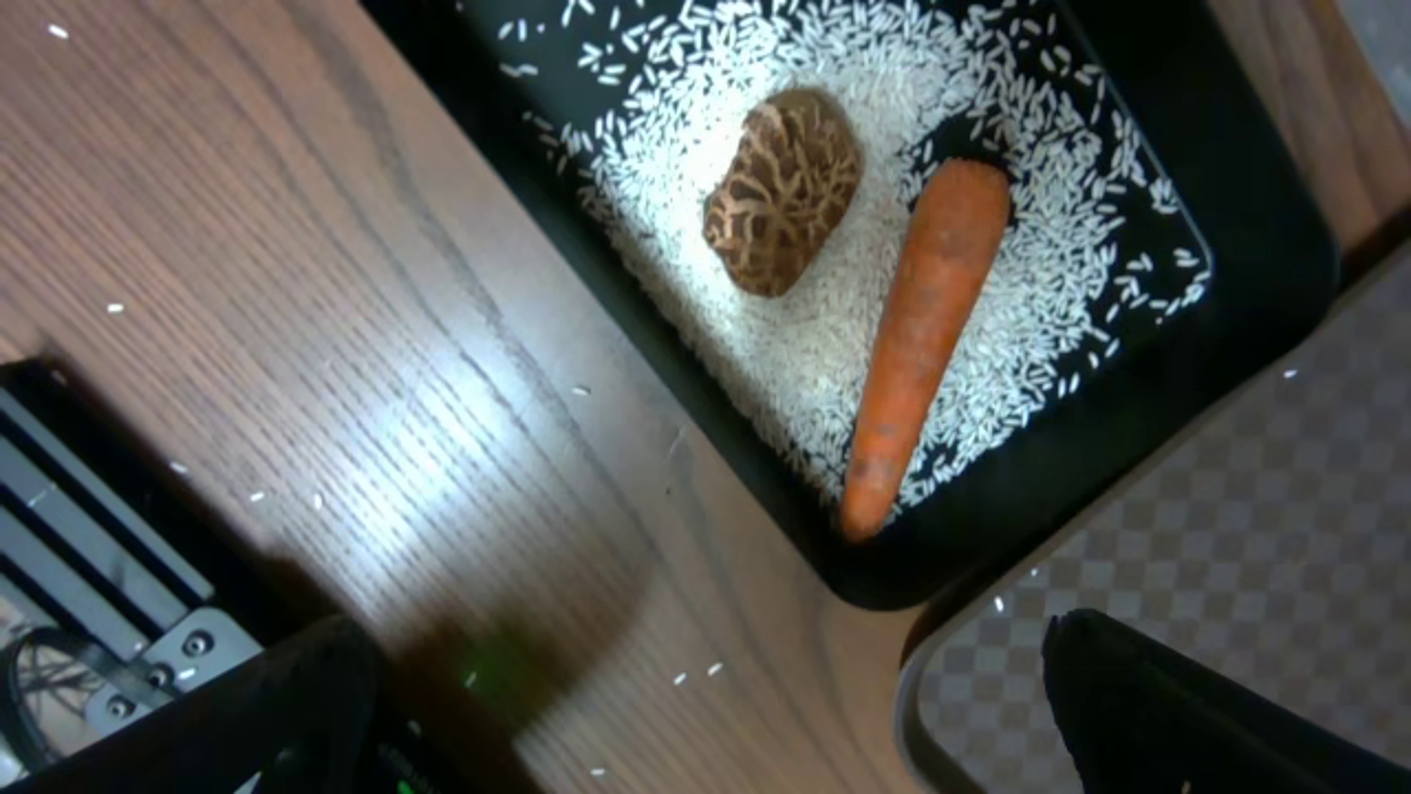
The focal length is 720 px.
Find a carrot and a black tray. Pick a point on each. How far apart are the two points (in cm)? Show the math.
Carrot: at (962, 208), depth ≈ 22.0 cm
Black tray: at (957, 539), depth ≈ 26.1 cm
Offset across the image ≈ 11.1 cm
Depth offset = 26.1 − 22.0 = 4.1 cm
Total distance = √(offset across the image² + depth offset²) = √(11.1² + 4.1²) = 11.8 cm
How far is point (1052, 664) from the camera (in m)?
0.097
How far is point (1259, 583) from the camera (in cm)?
28.1
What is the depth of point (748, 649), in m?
0.286
